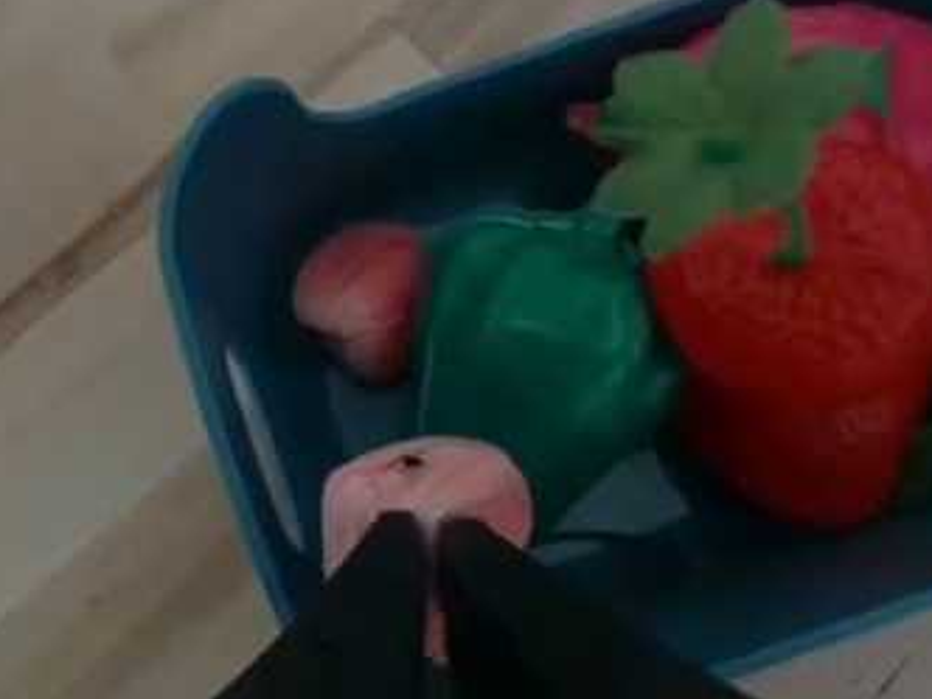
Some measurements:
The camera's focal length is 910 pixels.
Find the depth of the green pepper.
14.3 centimetres
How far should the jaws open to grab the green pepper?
4.2 centimetres
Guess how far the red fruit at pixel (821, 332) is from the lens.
12.7 centimetres
